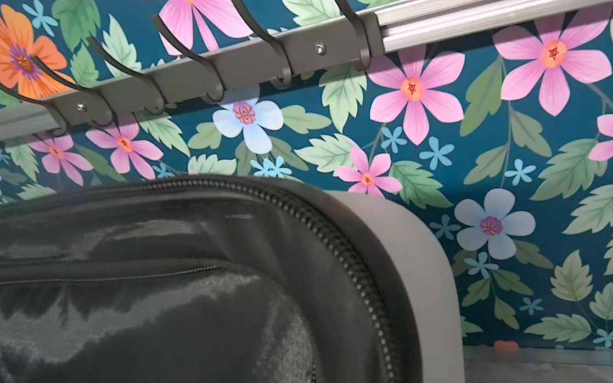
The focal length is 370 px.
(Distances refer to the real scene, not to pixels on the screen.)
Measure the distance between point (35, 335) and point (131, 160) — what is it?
1.213 feet

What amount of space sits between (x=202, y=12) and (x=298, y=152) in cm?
15.4

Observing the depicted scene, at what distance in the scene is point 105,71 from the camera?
0.496 meters

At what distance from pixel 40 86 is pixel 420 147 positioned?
0.480 meters

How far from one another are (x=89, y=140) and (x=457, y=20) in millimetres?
509

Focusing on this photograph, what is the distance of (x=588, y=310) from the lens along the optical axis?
373 mm

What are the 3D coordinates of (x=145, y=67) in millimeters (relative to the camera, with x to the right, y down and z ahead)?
(-167, -124, 468)

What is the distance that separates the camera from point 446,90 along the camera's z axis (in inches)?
13.23

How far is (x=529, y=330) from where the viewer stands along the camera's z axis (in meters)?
0.423

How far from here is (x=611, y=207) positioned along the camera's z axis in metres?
0.313

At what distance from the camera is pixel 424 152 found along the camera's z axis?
1.238ft

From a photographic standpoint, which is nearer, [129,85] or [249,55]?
[249,55]

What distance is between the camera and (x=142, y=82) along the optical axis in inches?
16.82

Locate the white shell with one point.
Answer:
[435, 308]

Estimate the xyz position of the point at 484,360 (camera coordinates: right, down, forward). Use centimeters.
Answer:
(24.2, 21.5, 44.7)

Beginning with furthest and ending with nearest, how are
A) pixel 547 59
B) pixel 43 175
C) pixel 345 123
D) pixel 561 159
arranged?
pixel 43 175, pixel 345 123, pixel 561 159, pixel 547 59

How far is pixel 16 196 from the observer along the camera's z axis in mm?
738

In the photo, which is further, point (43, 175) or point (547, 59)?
point (43, 175)
